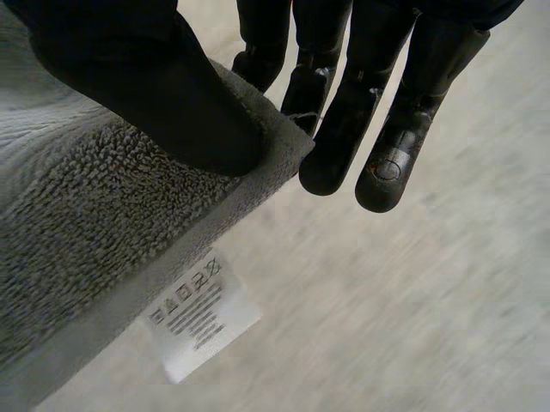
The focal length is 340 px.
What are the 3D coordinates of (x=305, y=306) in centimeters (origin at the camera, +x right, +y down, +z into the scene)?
(5.5, 17.0, 55.6)

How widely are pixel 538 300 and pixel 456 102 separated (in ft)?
1.341

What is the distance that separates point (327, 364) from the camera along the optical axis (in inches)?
21.35

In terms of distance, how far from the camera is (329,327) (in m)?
0.555

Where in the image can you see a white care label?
(203, 313)

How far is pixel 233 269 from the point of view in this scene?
21.71 inches

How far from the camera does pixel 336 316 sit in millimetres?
560

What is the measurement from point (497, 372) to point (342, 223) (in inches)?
14.71

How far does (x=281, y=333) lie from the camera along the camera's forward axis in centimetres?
54.1

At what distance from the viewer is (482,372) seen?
0.579 meters

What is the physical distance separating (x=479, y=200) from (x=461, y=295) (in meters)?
0.186

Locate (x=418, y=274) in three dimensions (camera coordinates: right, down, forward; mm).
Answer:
(260, 126, 598)

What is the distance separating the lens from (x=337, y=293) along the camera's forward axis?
1.867 ft

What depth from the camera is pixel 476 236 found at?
629 mm

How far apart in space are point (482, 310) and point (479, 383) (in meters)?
0.122
